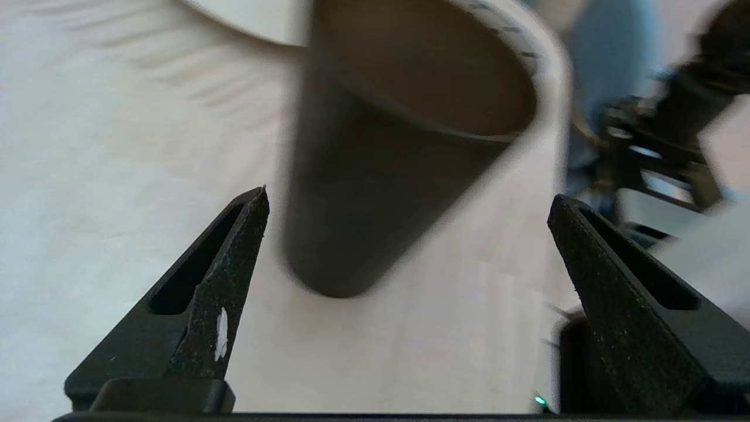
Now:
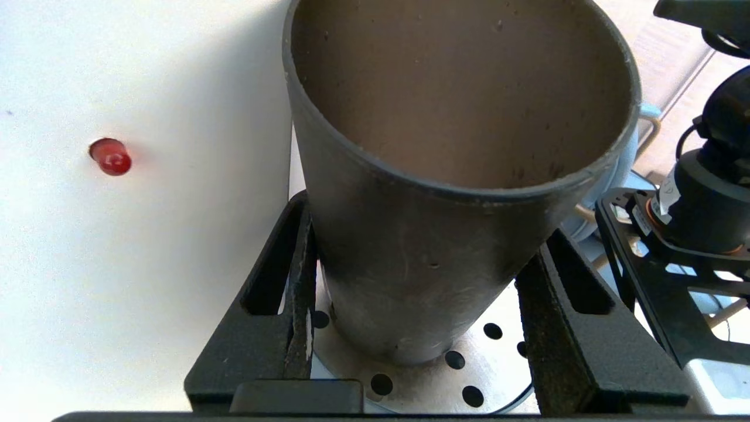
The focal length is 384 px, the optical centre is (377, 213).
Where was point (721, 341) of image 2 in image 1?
[652, 189]
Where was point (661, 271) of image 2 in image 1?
[628, 148]
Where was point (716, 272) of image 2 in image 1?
[668, 159]
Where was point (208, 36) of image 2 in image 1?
out of view
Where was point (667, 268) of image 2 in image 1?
[633, 148]
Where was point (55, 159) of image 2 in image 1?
out of view
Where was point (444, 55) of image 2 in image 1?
out of view
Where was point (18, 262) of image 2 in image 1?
out of view
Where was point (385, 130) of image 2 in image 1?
out of view
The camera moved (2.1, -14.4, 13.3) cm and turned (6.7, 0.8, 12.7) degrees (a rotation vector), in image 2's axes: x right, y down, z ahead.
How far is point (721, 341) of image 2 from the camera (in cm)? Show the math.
Match in image 1: (652, 189)
Lens distortion: small
Without the rotation = (652, 189) rotated by (-6.7, -0.8, -12.7) degrees = (635, 175)
Disparity in y = 175 - 341 = -166 px
Pixels from centre = 175 - 213 = -38 px
Depth = (focal length · move down - pixels from centre · move ahead) / disparity = (384 · (-14.4) - (-38) · 13.3) / (-166) = (-5529.6 - (-505.4)) / (-166) = -5024.2 / (-166) = 30.3 cm
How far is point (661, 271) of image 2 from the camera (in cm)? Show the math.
Match in image 1: (628, 148)
Lens distortion: small
Without the rotation = (628, 148) rotated by (-6.7, -0.8, -12.7) degrees = (600, 142)
Disparity in y = 142 - 271 = -129 px
Pixels from centre = 142 - 213 = -71 px
Depth = (focal length · move down - pixels from centre · move ahead) / disparity = (384 · (-14.4) - (-71) · 13.3) / (-129) = (-5529.6 - (-944.3)) / (-129) = -4585.3 / (-129) = 35.5 cm
